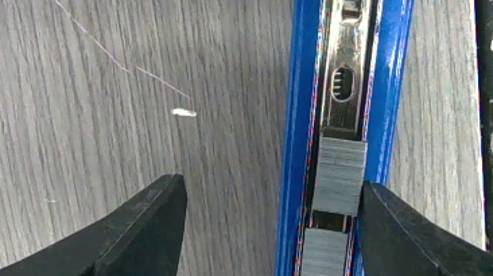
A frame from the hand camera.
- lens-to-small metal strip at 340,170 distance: 146 millimetres
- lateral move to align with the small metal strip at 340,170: 20 millimetres to the right
